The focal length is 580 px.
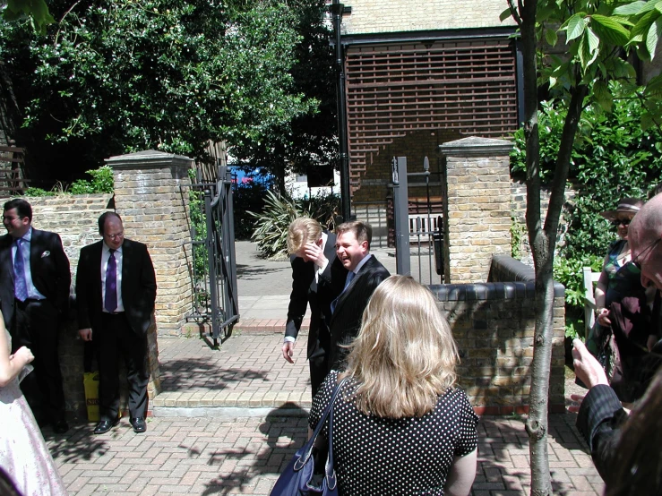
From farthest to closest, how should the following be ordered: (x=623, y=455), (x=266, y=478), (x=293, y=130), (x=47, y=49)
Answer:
1. (x=293, y=130)
2. (x=47, y=49)
3. (x=266, y=478)
4. (x=623, y=455)

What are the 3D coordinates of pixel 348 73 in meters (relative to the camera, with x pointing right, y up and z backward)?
(0.48, 4.90, -16.31)

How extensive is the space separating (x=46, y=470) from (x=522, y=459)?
10.3 feet

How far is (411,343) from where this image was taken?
6.67 feet

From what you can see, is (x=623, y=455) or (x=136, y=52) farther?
(x=136, y=52)

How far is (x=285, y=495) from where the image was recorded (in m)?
2.05

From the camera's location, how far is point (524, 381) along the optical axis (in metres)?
4.93

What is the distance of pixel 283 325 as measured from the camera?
8008 millimetres

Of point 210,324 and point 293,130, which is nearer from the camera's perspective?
point 210,324

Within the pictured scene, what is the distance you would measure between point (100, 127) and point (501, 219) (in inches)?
275

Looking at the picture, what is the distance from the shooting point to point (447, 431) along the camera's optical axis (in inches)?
78.1

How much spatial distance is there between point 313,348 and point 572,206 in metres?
5.12

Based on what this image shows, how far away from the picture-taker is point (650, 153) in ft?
24.6

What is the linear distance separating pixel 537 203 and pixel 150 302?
357 centimetres

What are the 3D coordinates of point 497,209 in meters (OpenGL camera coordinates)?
(2.01, 0.46, -6.99)

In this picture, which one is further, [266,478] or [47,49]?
[47,49]

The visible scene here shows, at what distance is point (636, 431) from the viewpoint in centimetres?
99

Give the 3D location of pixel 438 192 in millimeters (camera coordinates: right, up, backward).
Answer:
(3199, 1639, -17250)

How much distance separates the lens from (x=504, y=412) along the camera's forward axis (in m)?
4.96

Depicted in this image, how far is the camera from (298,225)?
4.10m

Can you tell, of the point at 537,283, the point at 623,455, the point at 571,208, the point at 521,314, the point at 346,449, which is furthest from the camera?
the point at 571,208

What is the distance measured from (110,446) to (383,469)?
350 centimetres

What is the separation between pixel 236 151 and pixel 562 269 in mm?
17560
